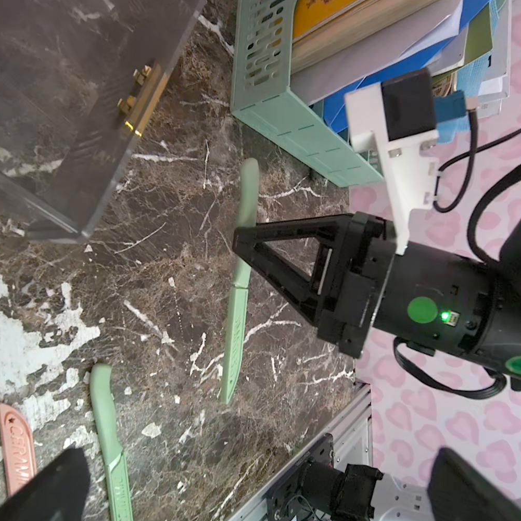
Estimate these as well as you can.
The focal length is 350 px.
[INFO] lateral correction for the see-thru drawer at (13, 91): left
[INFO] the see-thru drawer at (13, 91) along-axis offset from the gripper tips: 23 centimetres
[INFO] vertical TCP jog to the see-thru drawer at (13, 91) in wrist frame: up 8 centimetres
